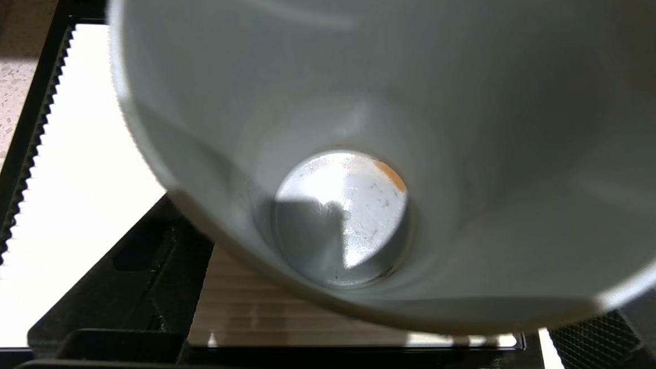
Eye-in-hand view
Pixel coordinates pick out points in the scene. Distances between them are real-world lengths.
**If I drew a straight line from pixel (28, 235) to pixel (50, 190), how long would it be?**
1.9 centimeters

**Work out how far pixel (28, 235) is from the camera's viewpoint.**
14.5 centimeters

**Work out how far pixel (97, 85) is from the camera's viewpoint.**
17.1 centimeters

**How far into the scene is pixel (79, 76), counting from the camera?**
17.1 centimeters

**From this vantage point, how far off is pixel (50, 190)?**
15.2 centimeters

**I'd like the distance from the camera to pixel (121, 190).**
15.3 centimeters

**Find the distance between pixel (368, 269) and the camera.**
13.5 centimeters

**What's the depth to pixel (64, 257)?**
14.2 centimeters

